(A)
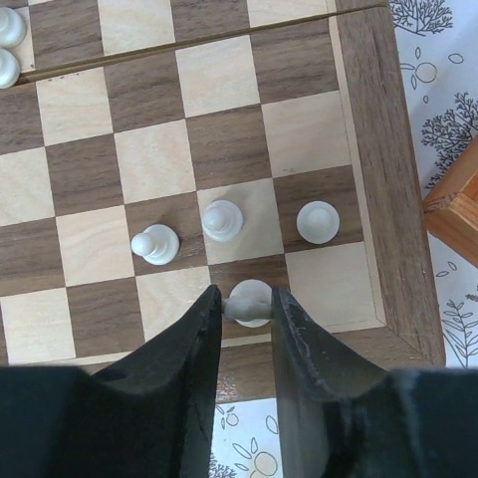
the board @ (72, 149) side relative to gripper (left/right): left
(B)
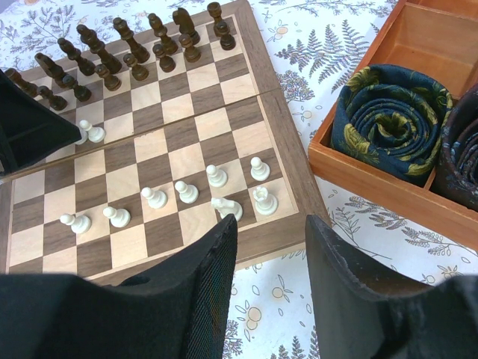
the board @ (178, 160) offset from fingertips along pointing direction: 11.8 cm
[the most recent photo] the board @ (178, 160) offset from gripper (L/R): 8.4 cm left
